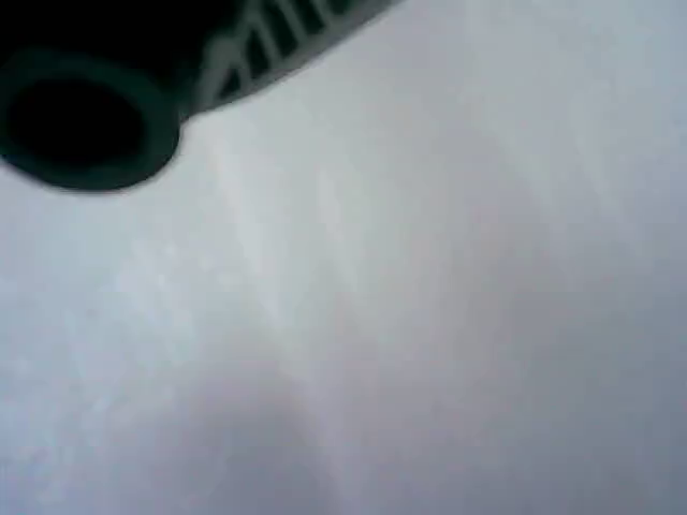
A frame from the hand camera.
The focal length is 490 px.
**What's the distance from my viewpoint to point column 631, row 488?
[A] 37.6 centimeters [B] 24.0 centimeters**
[B] 24.0 centimeters

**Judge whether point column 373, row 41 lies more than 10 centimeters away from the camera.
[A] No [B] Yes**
[B] Yes

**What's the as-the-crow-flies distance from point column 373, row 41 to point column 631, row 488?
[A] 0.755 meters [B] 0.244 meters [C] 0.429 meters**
[B] 0.244 meters

